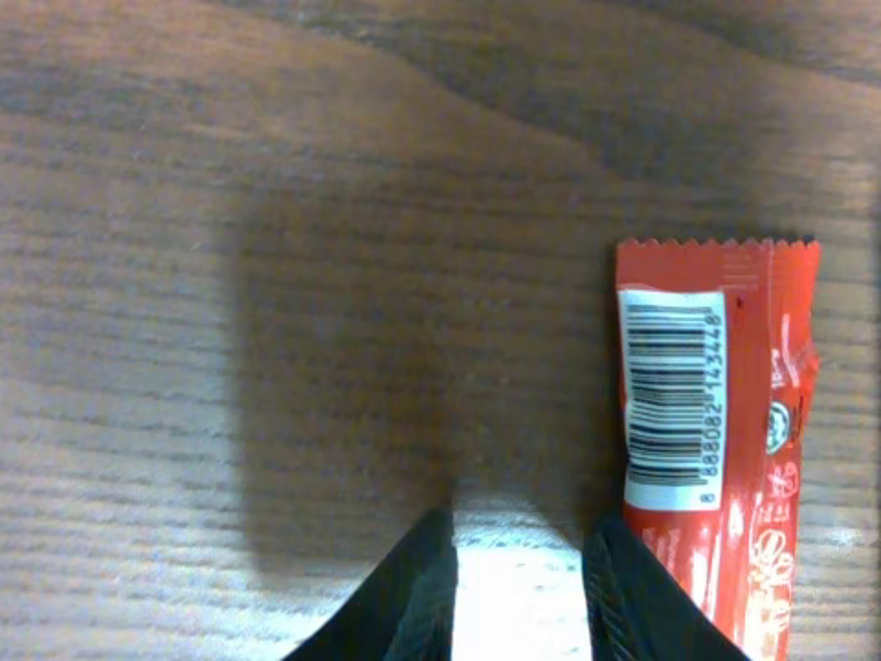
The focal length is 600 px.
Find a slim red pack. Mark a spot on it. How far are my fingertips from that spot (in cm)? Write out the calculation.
Where the fingertips would meet: pixel (508, 542), depth ≈ 9.5 cm
Slim red pack: pixel (716, 296), depth ≈ 8.7 cm
Ahead = object depth − fingertip depth = 8.7 − 9.5 = -0.8 cm
Right of the fingertips ≈ 3.0 cm
Down from the fingertips ≈ -3.9 cm
Distance = √(ahead² + right² + down²) = √((-0.8)² + 3.0² + (-3.9)²) = 5.0 cm
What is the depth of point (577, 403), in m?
0.09
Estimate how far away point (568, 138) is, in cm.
8.6
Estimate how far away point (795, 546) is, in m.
0.10
